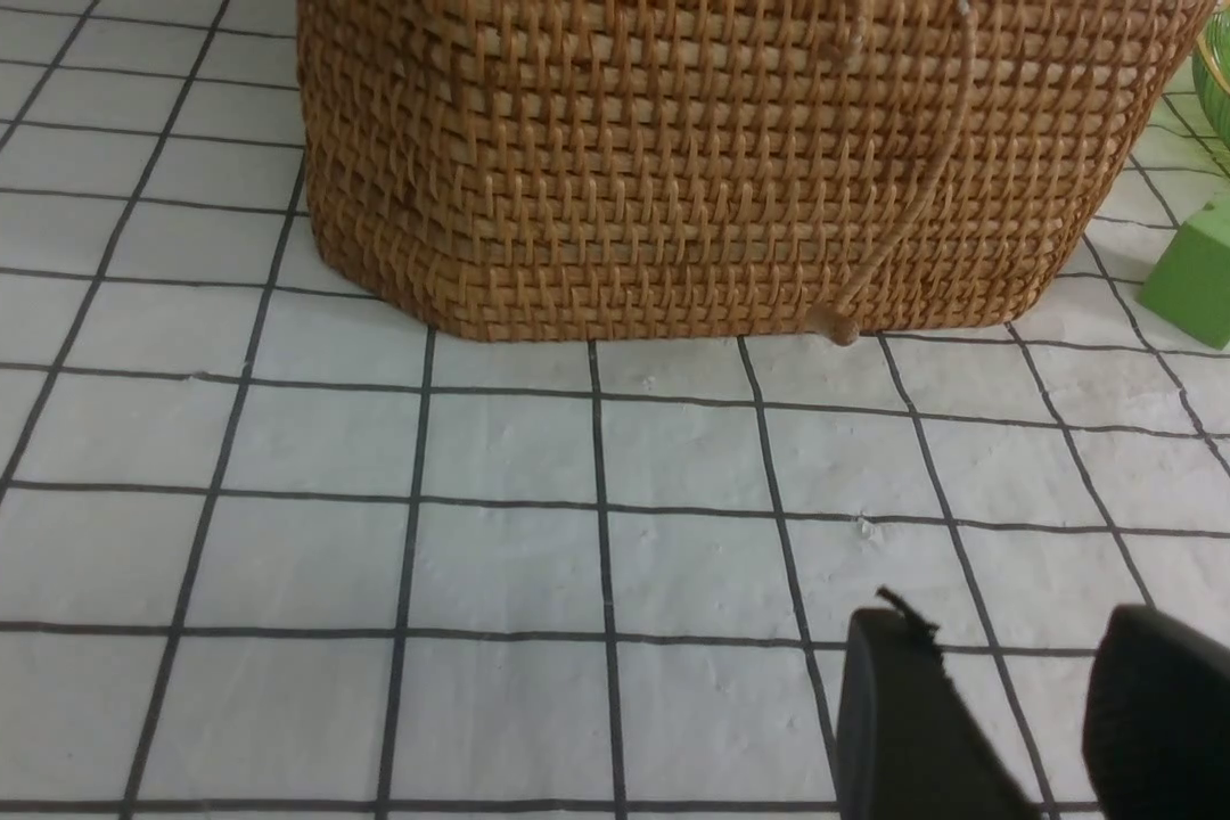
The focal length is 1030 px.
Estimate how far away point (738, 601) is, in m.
0.25
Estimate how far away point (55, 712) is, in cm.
20.7
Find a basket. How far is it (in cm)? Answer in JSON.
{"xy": [730, 171], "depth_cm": 27.1}
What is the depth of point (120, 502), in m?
0.24
